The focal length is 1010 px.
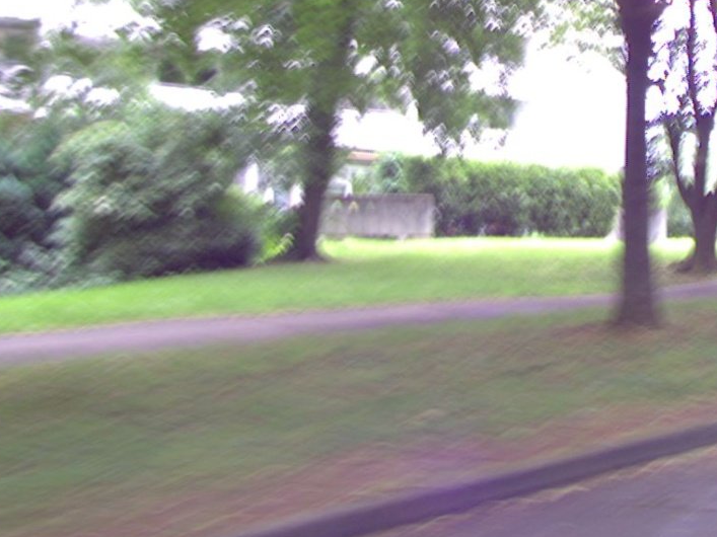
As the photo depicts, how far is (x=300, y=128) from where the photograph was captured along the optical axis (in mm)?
21238

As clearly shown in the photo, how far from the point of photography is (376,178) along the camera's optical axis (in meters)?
32.2

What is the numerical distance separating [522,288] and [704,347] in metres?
8.36

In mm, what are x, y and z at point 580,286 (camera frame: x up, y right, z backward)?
(-318, 3949, -17632)

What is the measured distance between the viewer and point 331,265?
20986 mm

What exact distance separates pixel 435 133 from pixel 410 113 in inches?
48.0

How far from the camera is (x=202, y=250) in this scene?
68.6 ft

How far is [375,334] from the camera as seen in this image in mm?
10744

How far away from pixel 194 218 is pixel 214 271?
44.9 inches

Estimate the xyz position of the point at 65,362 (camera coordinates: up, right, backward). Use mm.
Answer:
(-820, -2699, -10097)

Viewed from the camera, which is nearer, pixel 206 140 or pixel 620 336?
pixel 620 336

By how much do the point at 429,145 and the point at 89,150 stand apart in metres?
7.89

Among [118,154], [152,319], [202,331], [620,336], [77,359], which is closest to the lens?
[620,336]

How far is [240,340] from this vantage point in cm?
1123

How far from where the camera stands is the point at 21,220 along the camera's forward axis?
72.6 feet

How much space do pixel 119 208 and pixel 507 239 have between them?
39.3 feet

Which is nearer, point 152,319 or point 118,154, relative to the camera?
point 152,319

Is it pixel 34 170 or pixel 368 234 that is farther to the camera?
pixel 368 234

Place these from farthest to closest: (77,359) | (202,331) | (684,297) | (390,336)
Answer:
(684,297), (202,331), (390,336), (77,359)

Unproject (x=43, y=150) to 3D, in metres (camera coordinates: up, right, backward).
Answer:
(2.51, -6.73, -22.93)

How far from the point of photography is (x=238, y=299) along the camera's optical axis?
1458 cm

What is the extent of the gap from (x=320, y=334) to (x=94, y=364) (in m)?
2.70

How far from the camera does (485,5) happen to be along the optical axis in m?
24.9
